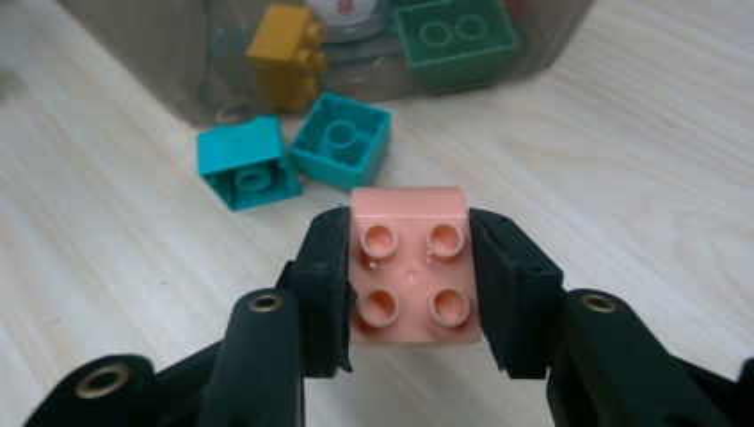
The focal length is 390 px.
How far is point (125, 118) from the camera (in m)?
0.20
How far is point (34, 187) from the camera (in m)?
0.18
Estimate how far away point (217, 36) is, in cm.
13.4
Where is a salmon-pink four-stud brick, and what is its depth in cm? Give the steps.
Pixel: (409, 244)
Edge pixels: (414, 189), (414, 342)
Size in the image = 342 - 189 = 153 px
Real size ≈ 3.5 cm
Distance = focal length * real size / size in the image = 390 * 3.5 / 153 = 8.9 cm
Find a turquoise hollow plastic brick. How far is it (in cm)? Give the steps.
Pixel: (248, 171)
Edge pixels: (201, 175), (282, 154)
Size in the image = sqrt((282 - 201)^2 + (175 - 154)^2) = 84 px
Real size ≈ 3.0 cm
Distance = focal length * real size / size in the image = 390 * 3.0 / 84 = 13.9 cm
